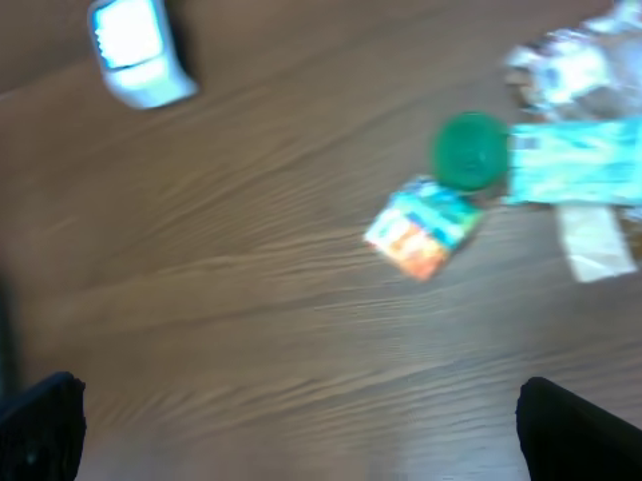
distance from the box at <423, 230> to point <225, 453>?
14.5 inches
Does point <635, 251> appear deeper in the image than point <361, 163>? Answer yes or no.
no
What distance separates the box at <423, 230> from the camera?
17.0 inches
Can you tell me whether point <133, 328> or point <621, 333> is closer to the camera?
point <621, 333>
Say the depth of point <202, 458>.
21.6 inches
